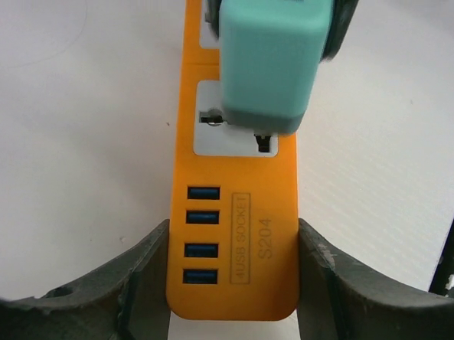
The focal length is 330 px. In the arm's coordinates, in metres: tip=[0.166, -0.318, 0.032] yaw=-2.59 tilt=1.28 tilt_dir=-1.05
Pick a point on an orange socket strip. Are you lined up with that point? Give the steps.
Orange socket strip: pixel (233, 264)
Going straight down, the gripper lands at: (235, 226)
Error right in the picture ≈ -0.003 m
Error up in the picture ≈ -0.020 m
Picture right, in the arm's axes = (cos(yaw), sin(yaw)) = (cos(-2.59), sin(-2.59)) = (-0.852, -0.524)
Picture up, in the arm's axes = (-sin(yaw), cos(yaw)) = (0.524, -0.852)
Move = error right · picture right + error up · picture up = -0.003 · (-0.852, -0.524) + (-0.020) · (0.524, -0.852) = (-0.008, 0.019) m
New position = tip + move = (0.166, -0.318) + (-0.008, 0.019) = (0.158, -0.299) m
Length of the move = √((-0.008)² + 0.019²) = 0.021 m
Lined up (within 0.02 m)? 0.021 ≥ 0.02, so no
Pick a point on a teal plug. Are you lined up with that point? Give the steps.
Teal plug: pixel (273, 31)
Going straight down, the gripper lands at: (235, 226)
Error right in the picture ≈ -0.001 m
Error up in the picture ≈ 0.019 m
Picture right, in the arm's axes = (cos(yaw), sin(yaw)) = (cos(-2.59), sin(-2.59)) = (-0.852, -0.524)
Picture up, in the arm's axes = (-sin(yaw), cos(yaw)) = (0.524, -0.852)
Move = error right · picture right + error up · picture up = -0.001 · (-0.852, -0.524) + 0.019 · (0.524, -0.852) = (0.011, -0.016) m
New position = tip + move = (0.166, -0.318) + (0.011, -0.016) = (0.177, -0.334) m
Length of the move = √(0.011² + (-0.016)²) = 0.019 m
Lined up (within 0.02 m)? 0.019 < 0.02, so yes
